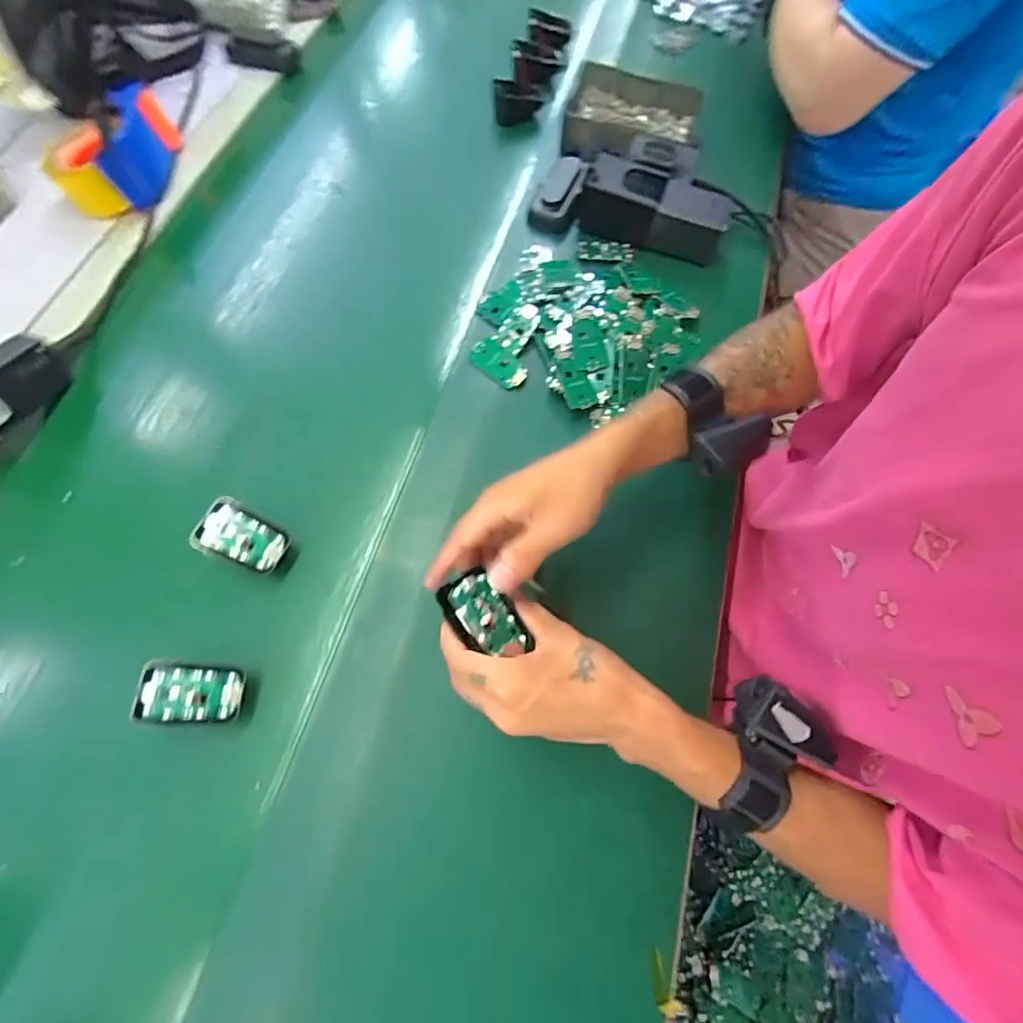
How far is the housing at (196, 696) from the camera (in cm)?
37.7
